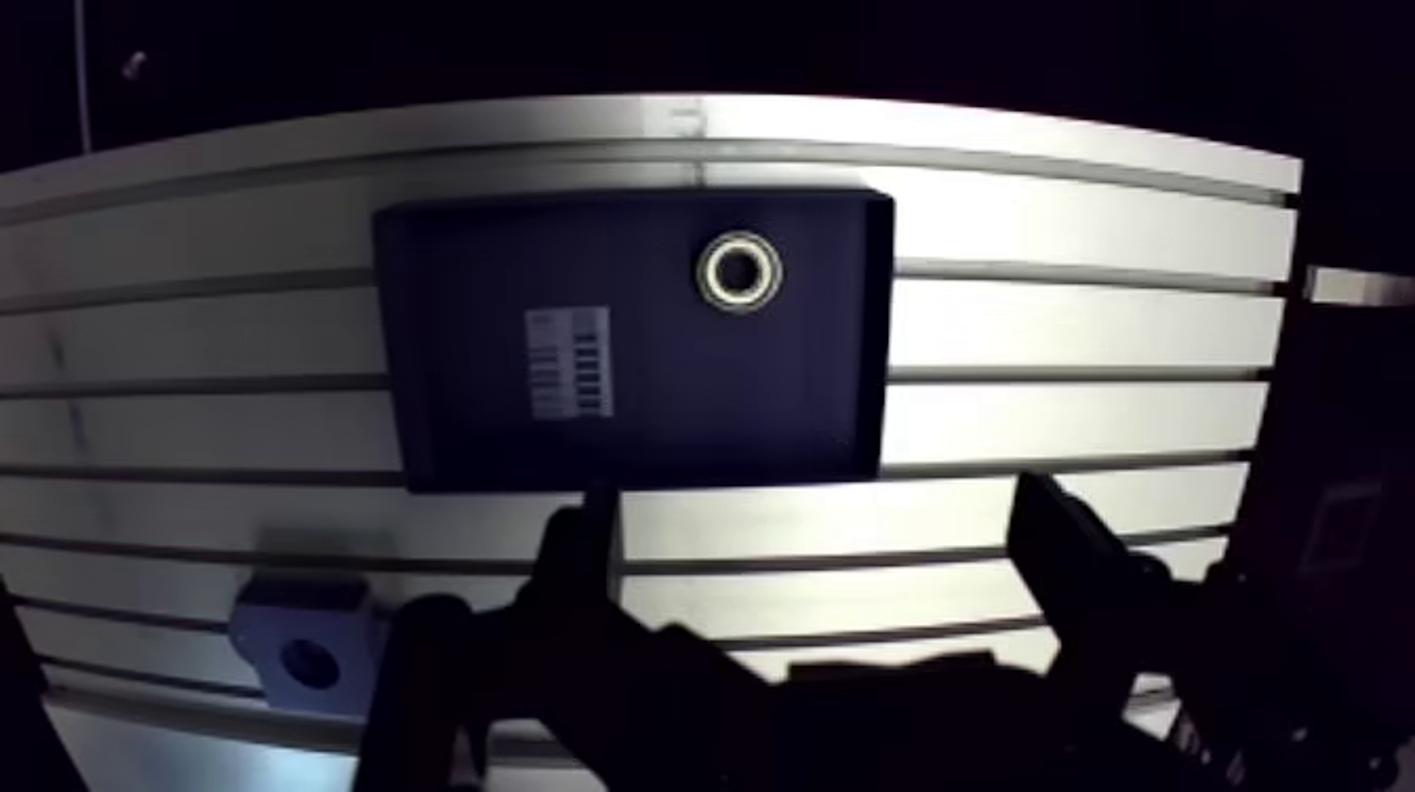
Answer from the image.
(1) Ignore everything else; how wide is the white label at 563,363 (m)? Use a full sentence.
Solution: The physical width of the white label at 563,363 comes out to 0.036 m.
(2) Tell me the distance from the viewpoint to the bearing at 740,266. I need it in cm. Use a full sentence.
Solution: The distance between the lens and the bearing at 740,266 is 33.5 cm.
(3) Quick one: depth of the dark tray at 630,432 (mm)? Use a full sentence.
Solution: Measured from the camera, the dark tray at 630,432 is 363 mm away.
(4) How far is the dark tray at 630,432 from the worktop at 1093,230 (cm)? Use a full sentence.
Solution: Measured point to point, the dark tray at 630,432 and the worktop at 1093,230 are 23.9 cm apart.
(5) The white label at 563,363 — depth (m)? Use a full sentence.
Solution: The camera sees the white label at 563,363 at a depth of 0.351 m.
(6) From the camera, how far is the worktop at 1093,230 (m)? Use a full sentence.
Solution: The depth of the worktop at 1093,230 is 0.341 m.
